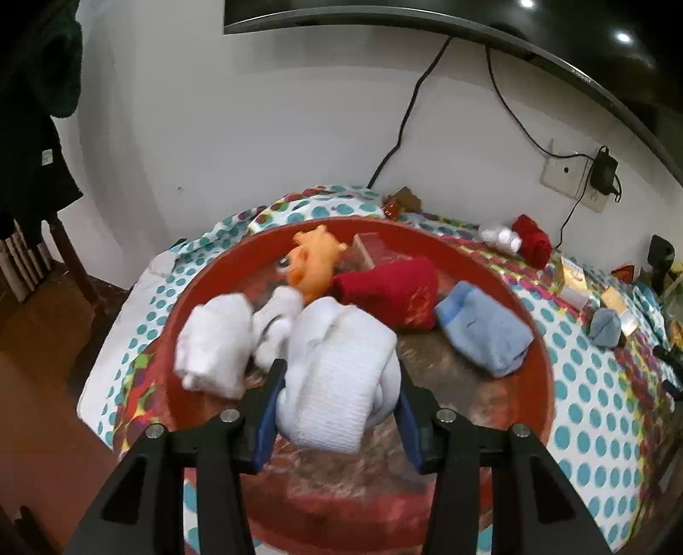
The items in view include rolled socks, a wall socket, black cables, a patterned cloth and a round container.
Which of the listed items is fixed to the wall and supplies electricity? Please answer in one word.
Socket
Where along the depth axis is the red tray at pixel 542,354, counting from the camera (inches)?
6.9
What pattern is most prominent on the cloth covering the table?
Teal polka dots on white
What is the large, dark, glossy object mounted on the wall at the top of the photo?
It appears to be a flat-screen television.
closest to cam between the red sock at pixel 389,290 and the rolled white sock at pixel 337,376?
rolled white sock
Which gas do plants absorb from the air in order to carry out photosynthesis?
Plants absorb carbon dioxide from the air for photosynthesis.
